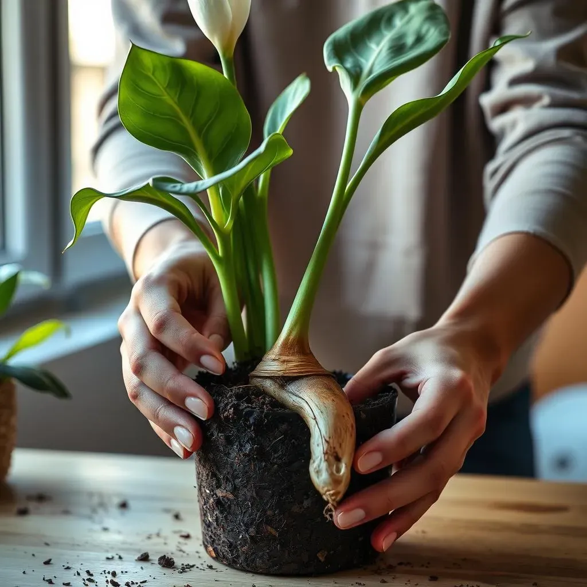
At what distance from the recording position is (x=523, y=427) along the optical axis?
1093 mm

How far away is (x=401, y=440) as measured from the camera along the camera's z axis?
507 millimetres

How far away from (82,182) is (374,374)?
1223 mm

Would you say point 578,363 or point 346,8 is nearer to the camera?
point 346,8

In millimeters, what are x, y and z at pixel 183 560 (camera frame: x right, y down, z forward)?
(-88, 215, 612)

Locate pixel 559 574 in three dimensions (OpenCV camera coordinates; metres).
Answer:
(0.21, 0.22, 0.61)

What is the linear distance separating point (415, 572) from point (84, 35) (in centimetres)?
135

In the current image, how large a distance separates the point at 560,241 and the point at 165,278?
372mm

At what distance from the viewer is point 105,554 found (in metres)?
0.63

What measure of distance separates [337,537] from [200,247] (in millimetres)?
279

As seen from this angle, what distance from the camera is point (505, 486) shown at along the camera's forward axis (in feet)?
2.69

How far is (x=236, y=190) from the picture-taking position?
533 millimetres

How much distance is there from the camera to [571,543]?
673 mm

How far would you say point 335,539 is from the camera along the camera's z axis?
0.56m

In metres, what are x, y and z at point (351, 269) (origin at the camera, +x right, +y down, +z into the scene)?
(0.08, -0.03, 1.02)

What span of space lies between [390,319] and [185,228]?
36 cm

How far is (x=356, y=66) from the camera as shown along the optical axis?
58cm

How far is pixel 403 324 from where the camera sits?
1003mm

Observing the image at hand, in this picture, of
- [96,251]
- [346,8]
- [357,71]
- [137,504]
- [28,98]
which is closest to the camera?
[357,71]

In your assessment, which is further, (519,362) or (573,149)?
(519,362)

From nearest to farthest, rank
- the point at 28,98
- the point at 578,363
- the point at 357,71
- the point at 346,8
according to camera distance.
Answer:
the point at 357,71 → the point at 346,8 → the point at 28,98 → the point at 578,363

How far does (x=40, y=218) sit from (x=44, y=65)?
0.89ft
